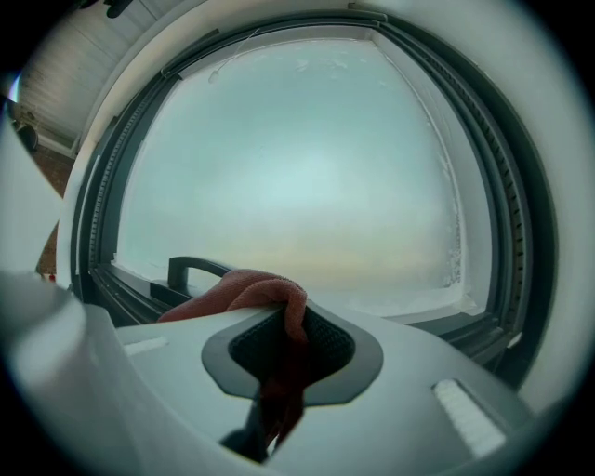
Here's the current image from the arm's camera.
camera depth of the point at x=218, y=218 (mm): 177
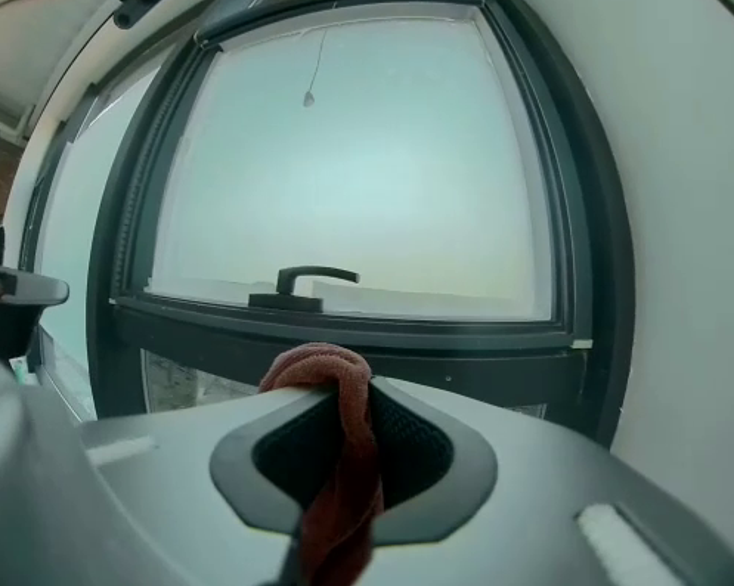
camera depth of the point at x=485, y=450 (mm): 51
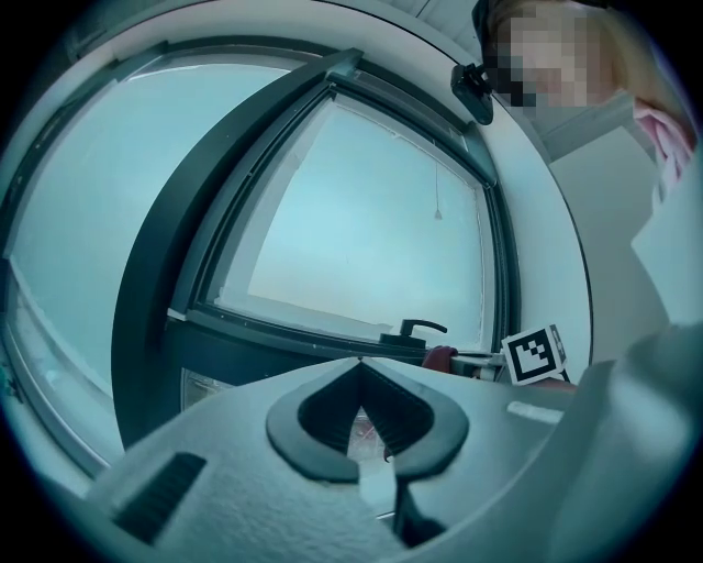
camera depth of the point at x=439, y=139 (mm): 488
